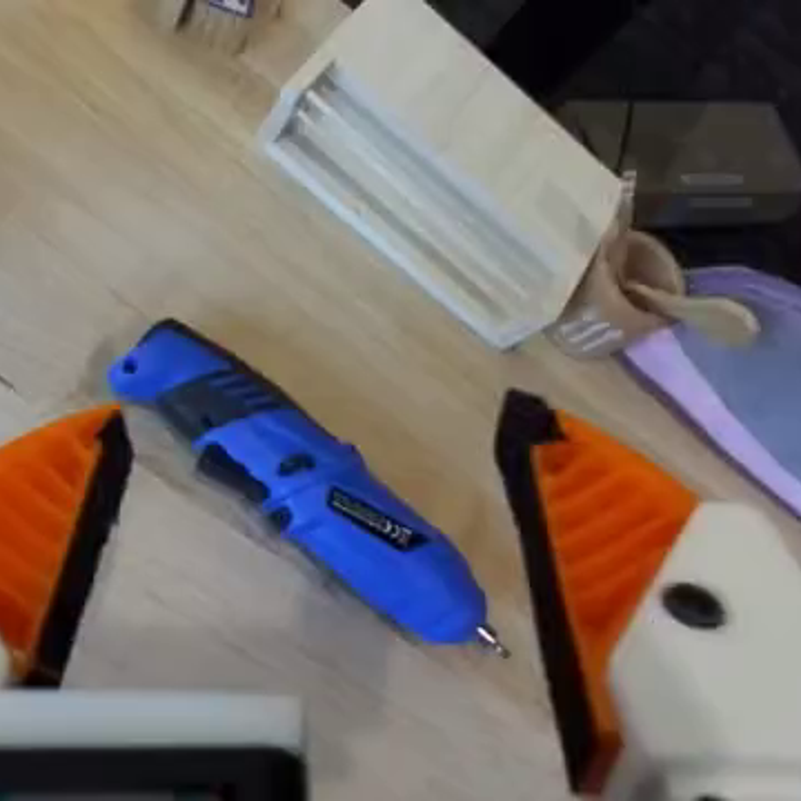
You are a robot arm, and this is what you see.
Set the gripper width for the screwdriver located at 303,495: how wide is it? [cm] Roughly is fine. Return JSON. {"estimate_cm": 5}
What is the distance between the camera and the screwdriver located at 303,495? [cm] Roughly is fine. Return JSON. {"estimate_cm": 35}
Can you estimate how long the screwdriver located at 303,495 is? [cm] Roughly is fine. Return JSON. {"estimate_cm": 22}
